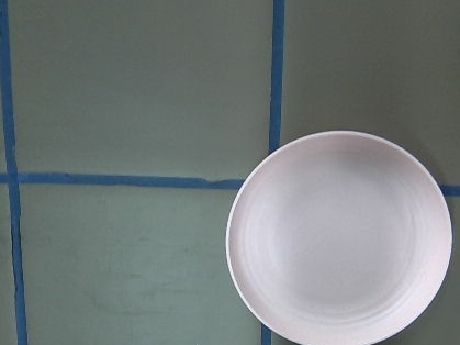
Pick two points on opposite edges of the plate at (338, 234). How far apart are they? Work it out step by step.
Physical size ≈ 19.7 cm
Opposite edges: (226, 240), (451, 240)
Apparent size = 451 − 226 = 225 px
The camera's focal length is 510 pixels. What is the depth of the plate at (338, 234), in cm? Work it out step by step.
Distance = focal length × physical size ÷ apparent size = 510 × 19.7 ÷ 225 = 44.7 cm
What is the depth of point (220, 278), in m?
0.490
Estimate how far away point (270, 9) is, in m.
0.441
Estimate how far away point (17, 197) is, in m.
0.479
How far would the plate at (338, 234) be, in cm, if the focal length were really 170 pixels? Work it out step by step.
Distance = focal length × physical size ÷ apparent size = 170 × 19.7 ÷ 225 = 14.9 cm
